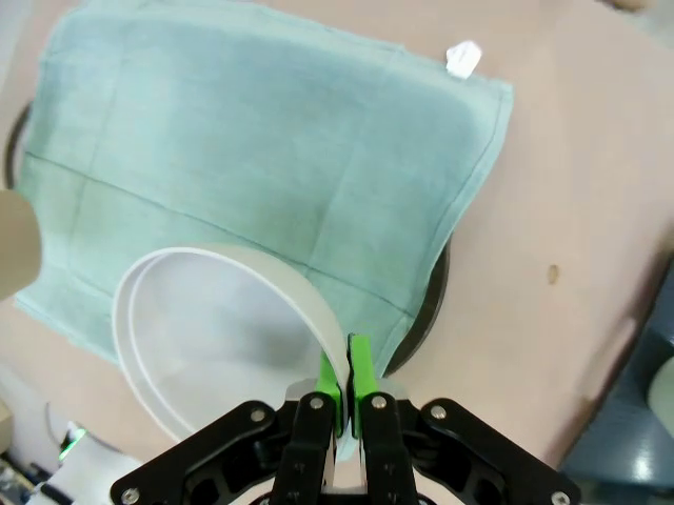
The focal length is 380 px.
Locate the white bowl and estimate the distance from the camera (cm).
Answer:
(205,337), 16.9 cm

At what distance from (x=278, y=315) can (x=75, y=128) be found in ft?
0.950

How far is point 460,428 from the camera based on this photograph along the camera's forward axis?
9.4cm

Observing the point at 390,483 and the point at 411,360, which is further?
the point at 411,360

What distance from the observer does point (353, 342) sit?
140 mm

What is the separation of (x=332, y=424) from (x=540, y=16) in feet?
1.026

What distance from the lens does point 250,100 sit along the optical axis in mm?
260

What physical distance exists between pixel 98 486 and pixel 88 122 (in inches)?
19.38

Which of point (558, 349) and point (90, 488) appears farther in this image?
point (90, 488)

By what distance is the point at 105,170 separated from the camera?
28.4 centimetres

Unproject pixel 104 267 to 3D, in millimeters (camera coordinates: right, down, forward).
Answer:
(-216, 6, 302)

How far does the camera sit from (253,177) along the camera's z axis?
27.2cm

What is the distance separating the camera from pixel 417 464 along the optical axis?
0.340 ft

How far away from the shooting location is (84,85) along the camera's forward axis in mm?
268

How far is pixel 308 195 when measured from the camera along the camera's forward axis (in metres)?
0.271

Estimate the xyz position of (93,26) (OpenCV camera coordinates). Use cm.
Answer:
(-22.8, -21.5, 25.0)

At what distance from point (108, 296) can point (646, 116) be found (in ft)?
1.638

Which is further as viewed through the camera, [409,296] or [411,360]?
[411,360]
